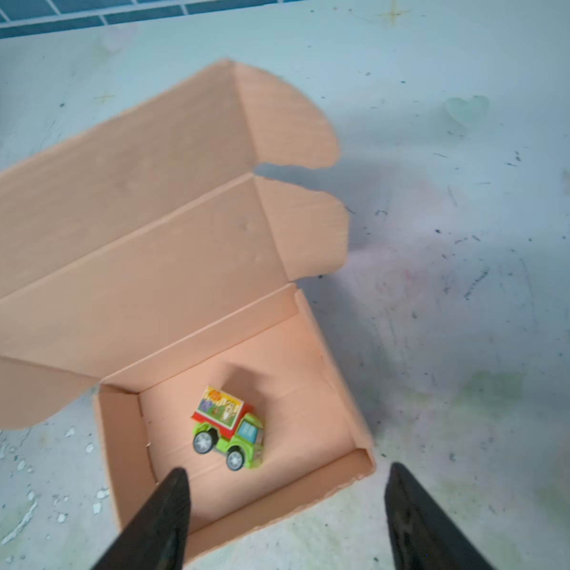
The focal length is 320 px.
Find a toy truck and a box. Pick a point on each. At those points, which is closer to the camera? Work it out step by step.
Toy truck: pixel (228, 426), depth ≈ 21.1 cm
Box: pixel (111, 266), depth ≈ 13.3 cm
Compare the depths: 13.3 < 21.1
Answer: box
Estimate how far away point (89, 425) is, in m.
0.262
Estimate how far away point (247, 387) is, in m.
0.243
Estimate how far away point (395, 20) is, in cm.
32.6
